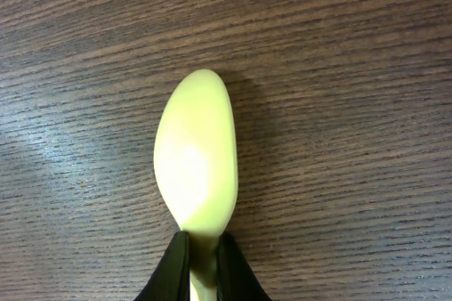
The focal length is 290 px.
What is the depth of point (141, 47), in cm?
10.0
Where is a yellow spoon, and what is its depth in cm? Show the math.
Pixel: (195, 164)
Opposite edges: (158, 185), (237, 185)
Size in pixels = 237 - 158 = 79 px
Physical size ~ 2.5 cm
Depth = focal length * physical size / size in pixels = 290 * 2.5 / 79 = 9.2 cm
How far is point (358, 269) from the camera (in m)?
0.09
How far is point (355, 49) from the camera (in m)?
0.09
